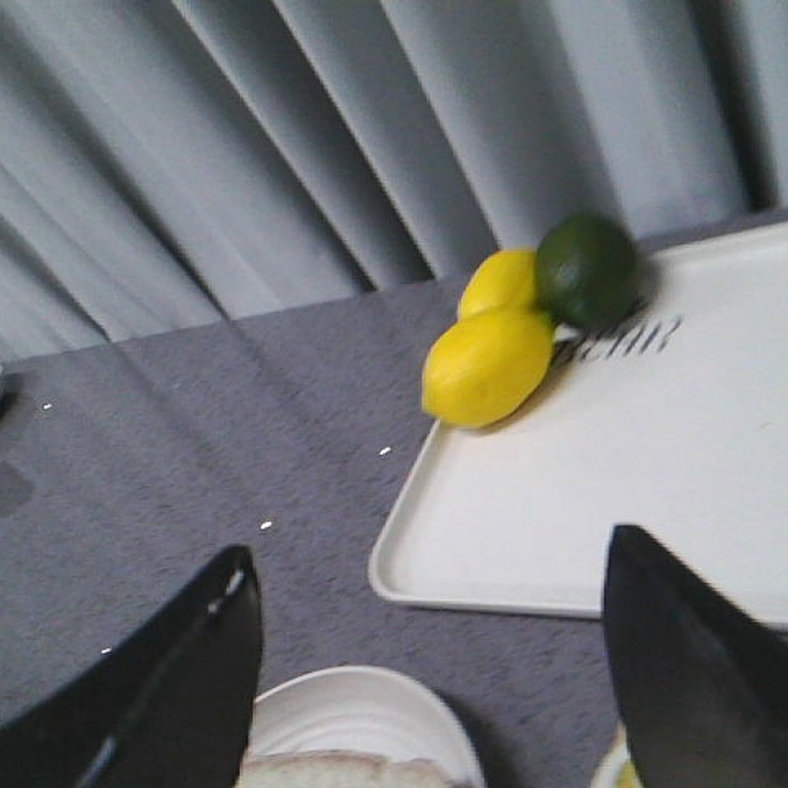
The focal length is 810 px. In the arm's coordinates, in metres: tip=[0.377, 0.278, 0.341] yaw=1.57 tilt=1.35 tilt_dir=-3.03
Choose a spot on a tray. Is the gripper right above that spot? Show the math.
Tray: pixel (760, 419)
Spot straight below the gripper: below the image
Gap right in the image ≈ 0.069 m
Gap up in the image ≈ 0.241 m
Image right, in the arm's axes = (cos(yaw), sin(yaw)) = (cos(1.57), sin(1.57)) = (0.001, 1.000)
Image up, in the arm's axes = (-sin(yaw), cos(yaw)) = (-1.000, 0.001)
Move = gap right * image right + gap up * image up = 0.069 * (0.001, 1.000) + 0.241 * (-1.000, 0.001) = (-0.241, 0.069) m
New position = tip + move = (0.377, 0.278) + (-0.241, 0.069) = (0.136, 0.347) m
Length of the move = sqrt((-0.241)^2 + 0.069^2) = 0.251 m
Lined up (within 0.02 m)? 0.251 >= 0.02, so no
